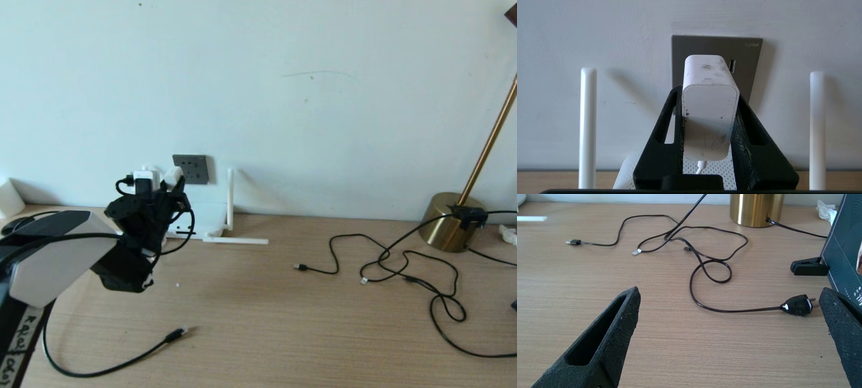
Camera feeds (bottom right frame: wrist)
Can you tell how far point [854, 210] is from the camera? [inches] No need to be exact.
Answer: 13
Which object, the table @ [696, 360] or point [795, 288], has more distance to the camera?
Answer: point [795, 288]
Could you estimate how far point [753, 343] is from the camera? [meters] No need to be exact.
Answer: 0.31
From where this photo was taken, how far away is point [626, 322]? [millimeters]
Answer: 103
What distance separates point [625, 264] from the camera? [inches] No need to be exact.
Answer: 18
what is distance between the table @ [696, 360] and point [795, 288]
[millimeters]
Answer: 208
